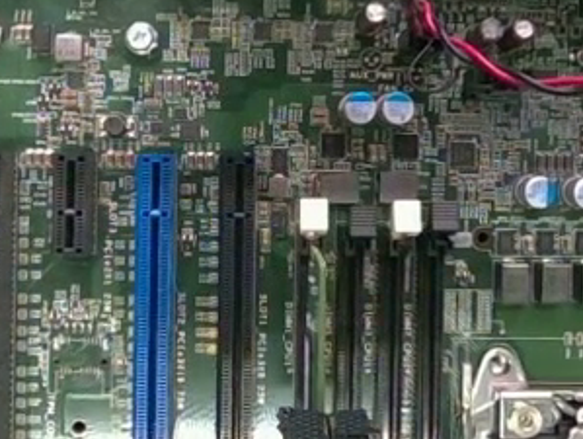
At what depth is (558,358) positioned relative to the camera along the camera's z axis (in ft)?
0.67

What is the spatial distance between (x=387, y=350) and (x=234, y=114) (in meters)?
0.07

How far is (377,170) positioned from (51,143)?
0.08 metres

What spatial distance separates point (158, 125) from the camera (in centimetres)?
19.6

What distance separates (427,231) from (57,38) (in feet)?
0.34

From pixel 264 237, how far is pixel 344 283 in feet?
0.08

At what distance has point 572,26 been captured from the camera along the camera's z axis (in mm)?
198

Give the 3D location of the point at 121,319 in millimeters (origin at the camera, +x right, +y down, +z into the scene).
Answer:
(-43, 25, 199)

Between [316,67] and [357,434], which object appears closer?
[357,434]

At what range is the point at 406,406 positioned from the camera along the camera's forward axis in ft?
0.66

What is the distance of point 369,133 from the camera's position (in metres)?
0.20

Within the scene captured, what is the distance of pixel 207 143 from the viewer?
0.645 ft

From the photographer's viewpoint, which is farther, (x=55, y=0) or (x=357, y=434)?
(x=55, y=0)

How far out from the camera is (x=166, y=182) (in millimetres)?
191

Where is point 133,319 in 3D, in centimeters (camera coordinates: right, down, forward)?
(-4.0, 2.5, 19.6)

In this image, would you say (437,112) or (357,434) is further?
(437,112)

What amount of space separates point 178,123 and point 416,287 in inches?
2.91

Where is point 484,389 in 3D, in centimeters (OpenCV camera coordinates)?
(5.0, 4.3, 20.2)

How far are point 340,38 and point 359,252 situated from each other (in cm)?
5.5

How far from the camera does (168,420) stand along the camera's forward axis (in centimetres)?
19.9

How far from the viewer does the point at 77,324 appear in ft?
0.65
